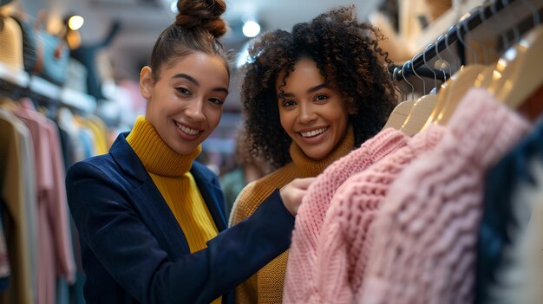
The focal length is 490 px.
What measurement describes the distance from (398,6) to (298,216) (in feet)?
9.10

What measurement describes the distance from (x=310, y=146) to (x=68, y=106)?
7.20 ft

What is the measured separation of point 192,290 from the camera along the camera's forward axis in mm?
828

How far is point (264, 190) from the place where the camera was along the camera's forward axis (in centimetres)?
124

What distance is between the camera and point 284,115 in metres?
1.19

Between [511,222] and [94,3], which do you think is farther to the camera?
[94,3]

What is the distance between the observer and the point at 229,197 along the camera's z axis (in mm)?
3229

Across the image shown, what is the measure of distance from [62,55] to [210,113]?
5.62ft

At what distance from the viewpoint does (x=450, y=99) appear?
718mm

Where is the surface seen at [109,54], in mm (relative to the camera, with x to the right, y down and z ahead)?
(-1728, -1038, 5223)

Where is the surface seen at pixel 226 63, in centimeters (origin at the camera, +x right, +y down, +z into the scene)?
(-12, -23, 127)

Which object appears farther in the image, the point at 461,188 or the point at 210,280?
the point at 210,280

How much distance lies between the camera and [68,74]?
293cm

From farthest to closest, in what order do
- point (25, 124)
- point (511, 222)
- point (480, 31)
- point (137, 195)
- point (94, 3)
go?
point (94, 3)
point (25, 124)
point (137, 195)
point (480, 31)
point (511, 222)

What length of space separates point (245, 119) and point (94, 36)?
11.1 feet

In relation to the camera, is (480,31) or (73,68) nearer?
(480,31)

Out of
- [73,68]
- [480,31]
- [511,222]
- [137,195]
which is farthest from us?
[73,68]

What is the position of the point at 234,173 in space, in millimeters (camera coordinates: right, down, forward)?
(-262, 154, 3473)

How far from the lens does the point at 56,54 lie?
99.0 inches

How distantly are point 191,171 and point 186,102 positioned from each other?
29 cm

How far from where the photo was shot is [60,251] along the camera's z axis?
215 cm

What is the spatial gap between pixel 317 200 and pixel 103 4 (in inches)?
159

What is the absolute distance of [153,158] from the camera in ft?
3.97
